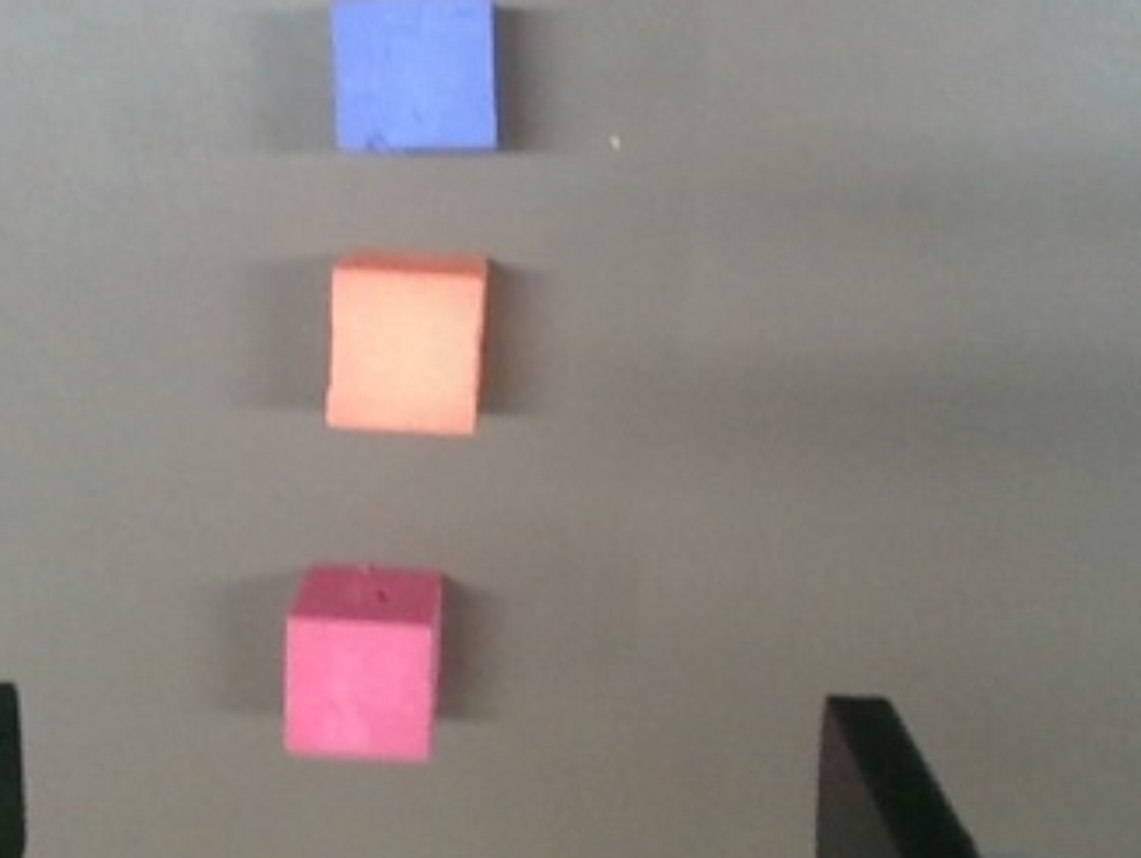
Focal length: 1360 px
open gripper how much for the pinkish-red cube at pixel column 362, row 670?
6.3 centimeters.
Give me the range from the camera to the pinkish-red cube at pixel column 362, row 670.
55.2 centimeters.
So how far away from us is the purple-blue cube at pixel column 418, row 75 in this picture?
52.1 centimeters.
